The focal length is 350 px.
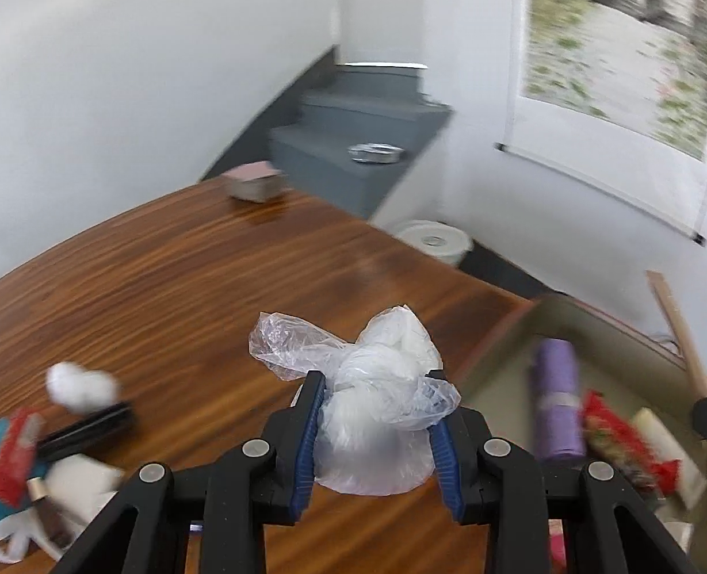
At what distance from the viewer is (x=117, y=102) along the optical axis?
1.248 meters

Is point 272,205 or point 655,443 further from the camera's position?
point 272,205

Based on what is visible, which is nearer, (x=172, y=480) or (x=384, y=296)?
(x=172, y=480)

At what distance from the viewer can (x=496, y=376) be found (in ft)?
0.905

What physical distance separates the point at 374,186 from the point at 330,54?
1.129 meters

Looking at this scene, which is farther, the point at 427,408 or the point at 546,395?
the point at 546,395

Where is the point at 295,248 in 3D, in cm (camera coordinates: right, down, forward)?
(-7.7, -5.1, 46.1)

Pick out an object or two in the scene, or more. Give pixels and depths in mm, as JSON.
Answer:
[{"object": "small pink box", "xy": [255, 183], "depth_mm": 565}, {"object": "wooden table", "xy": [194, 275], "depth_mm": 418}, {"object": "red packet", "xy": [620, 442], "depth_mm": 183}, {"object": "purple roll", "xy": [557, 395], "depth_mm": 219}, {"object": "white bucket", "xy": [436, 240], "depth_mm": 1329}]

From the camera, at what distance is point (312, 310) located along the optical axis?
1.173 ft

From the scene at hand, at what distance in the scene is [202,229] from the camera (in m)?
0.522

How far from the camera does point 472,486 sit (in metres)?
0.064

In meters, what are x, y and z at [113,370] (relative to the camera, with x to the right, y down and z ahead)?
(-0.243, 0.083, 0.290)

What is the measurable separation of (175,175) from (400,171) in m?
1.184

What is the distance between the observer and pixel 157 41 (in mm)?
1198

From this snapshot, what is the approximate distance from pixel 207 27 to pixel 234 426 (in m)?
1.873

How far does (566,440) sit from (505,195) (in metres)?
1.221

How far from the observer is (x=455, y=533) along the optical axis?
17.8 centimetres

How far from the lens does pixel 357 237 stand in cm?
47.5
